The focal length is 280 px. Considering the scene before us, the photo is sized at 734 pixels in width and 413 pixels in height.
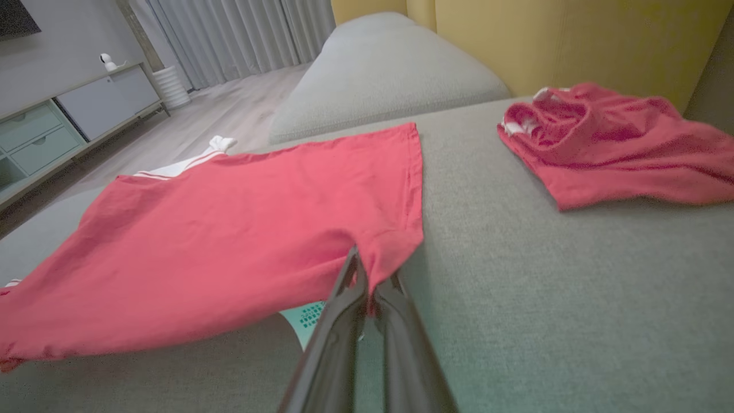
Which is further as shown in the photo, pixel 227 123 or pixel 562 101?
pixel 227 123

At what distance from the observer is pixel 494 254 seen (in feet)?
0.66

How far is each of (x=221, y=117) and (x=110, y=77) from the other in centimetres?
88.4

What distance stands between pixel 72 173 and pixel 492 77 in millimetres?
2850

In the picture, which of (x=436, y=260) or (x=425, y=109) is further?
(x=425, y=109)

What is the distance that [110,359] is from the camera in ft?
0.67

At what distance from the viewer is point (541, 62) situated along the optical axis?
51.2cm

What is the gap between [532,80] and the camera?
21.41 inches

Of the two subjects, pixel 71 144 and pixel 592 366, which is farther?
pixel 71 144

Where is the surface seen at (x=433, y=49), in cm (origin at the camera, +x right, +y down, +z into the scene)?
(19.0, -51.8, 80.5)

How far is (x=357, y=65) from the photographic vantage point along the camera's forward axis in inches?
32.14

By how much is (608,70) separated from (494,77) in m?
0.21

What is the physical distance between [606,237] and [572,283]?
0.05 m

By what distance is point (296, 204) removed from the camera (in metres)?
0.28

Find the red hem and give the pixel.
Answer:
(396, 241)

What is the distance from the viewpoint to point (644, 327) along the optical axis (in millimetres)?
151

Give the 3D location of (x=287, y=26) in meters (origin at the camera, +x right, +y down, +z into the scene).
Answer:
(-0.911, -2.310, 3.156)

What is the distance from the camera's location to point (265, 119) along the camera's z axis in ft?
6.36
